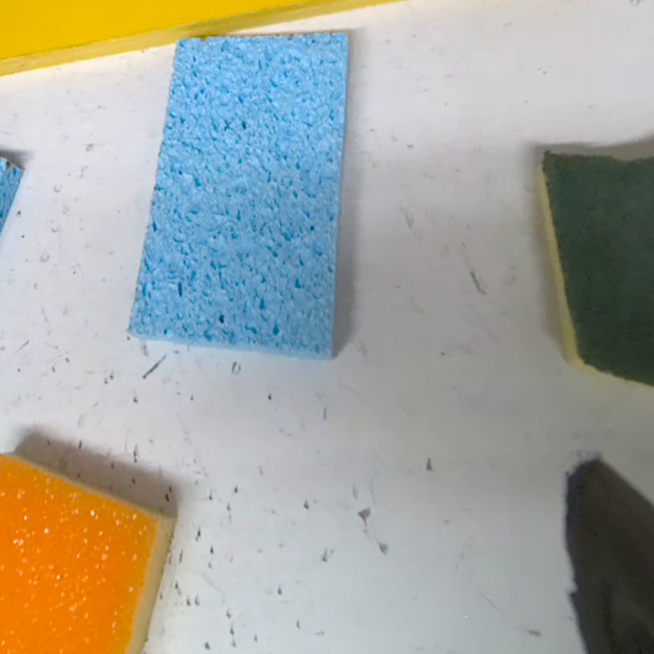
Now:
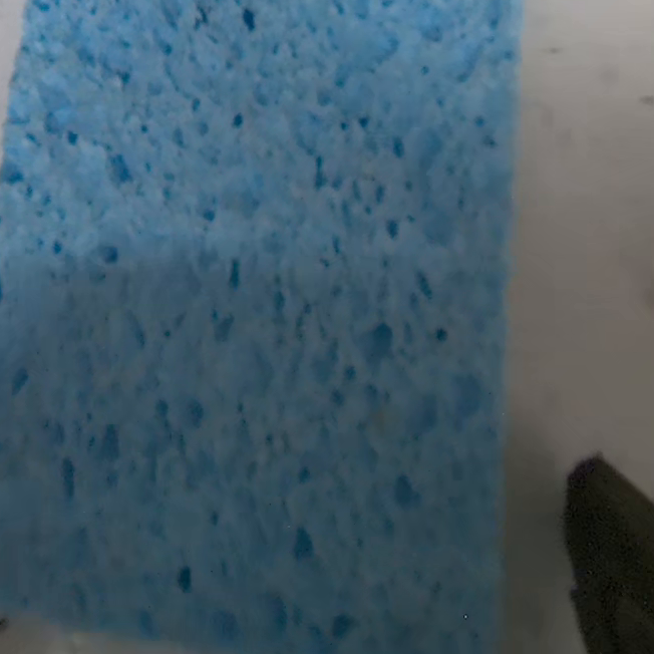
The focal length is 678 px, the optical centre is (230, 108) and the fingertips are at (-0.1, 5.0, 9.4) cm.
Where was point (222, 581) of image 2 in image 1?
[234, 319]
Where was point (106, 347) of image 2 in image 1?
[191, 245]
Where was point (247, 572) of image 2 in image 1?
[242, 316]
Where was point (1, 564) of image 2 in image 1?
[157, 318]
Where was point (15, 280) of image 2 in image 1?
[160, 223]
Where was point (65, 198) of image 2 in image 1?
[178, 193]
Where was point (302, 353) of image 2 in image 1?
[260, 241]
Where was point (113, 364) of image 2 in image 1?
[194, 250]
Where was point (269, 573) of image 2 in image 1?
[250, 315]
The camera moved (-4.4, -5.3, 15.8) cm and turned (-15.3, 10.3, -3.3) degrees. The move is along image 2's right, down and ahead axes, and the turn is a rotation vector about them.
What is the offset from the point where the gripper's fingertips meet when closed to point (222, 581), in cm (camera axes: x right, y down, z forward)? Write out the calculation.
In image 1: (234, 319)
Lens distortion: small
With the camera's turn undone = (234, 319) rotated by (15.3, -10.3, 3.3) degrees = (106, 129)
Parallax in y = 129 − 581 = -452 px
Pixels from centre = 129 − 108 = 21 px
Depth = (focal length × move down − pixels from centre × move ahead) ÷ parallax = (678 × (-5.3) − 21 × 15.8) ÷ (-452) = (-3593.4 − 331.8) ÷ (-452) = -3925.2 ÷ (-452) = 8.7 cm
Right of the camera ≈ -0.1 cm
Down from the camera ≈ 5.7 cm
From the fingertips = (right, down, depth) − fingertips = (-0.1, 5.7, 8.7) − (-0.1, 5.0, 9.4) = (0.0, 0.7, -0.7) cm
Between the fingers? yes
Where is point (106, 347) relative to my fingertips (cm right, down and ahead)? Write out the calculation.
In image 1: (191, 245)
Lens distortion: small
With the camera's turn undone = (191, 245) rotated by (15.3, -10.3, 3.3) degrees = (64, 57)
Parallax in y = 57 − 347 = -290 px
Pixels from centre = 57 − 108 = -51 px
Depth = (focal length × move down − pixels from centre × move ahead) ÷ parallax = (678 × (-5.3) − (-51) × 15.8) ÷ (-290) = (-3593.4 − (-805.8)) ÷ (-290) = -2787.6 ÷ (-290) = 9.6 cm
Right of the camera ≈ -1.8 cm
Down from the camera ≈ 3.2 cm
From the fingertips = (right, down, depth) − fingertips = (-1.8, 3.2, 9.6) − (-0.1, 5.0, 9.4) = (-1.7, -1.8, 0.2) cm
Between the fingers? maybe
